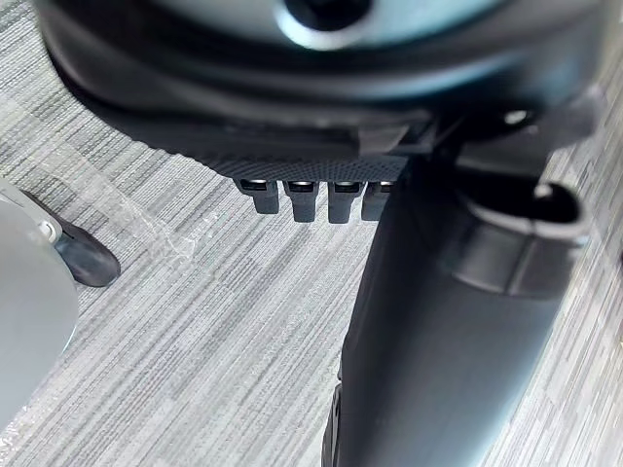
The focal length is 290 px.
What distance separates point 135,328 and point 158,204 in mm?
224

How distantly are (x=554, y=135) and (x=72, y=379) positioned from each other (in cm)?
66.6

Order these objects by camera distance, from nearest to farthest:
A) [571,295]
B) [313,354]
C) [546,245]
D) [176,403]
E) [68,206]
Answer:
[546,245], [68,206], [176,403], [313,354], [571,295]

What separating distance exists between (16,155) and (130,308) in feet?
0.966

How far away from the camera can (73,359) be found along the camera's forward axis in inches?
18.67

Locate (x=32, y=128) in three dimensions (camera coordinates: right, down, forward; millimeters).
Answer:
(-459, -189, 446)

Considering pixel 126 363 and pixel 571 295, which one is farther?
pixel 571 295

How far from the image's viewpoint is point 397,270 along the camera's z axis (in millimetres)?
48

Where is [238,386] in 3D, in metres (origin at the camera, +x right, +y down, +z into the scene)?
(-0.178, 0.286, 0.599)

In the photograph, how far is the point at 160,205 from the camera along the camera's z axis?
1.724 ft

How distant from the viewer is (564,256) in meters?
0.040

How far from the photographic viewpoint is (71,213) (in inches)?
18.47

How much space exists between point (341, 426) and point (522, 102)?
0.224 ft

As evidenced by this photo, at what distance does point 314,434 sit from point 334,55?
2.629 ft

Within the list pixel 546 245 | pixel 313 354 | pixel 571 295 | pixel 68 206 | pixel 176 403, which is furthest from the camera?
pixel 571 295

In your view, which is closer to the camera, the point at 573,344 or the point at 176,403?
the point at 176,403

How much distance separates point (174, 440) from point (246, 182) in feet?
2.084

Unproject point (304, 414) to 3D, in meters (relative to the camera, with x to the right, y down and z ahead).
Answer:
(-0.046, 0.387, 0.674)

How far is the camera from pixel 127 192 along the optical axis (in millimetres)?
503

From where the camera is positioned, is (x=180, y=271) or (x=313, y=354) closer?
(x=180, y=271)

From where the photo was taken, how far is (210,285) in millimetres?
567

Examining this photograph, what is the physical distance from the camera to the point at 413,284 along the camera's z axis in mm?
46

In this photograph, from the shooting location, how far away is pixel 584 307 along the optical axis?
4.231 ft
